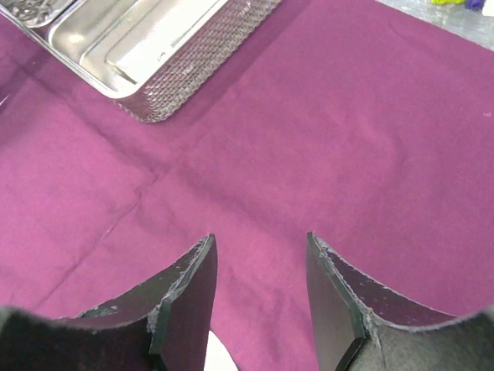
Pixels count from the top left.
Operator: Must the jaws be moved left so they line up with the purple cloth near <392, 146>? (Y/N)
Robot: N.
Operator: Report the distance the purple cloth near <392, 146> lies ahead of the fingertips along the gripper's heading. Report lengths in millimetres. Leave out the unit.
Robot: 164
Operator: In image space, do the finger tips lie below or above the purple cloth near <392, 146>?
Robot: Below.
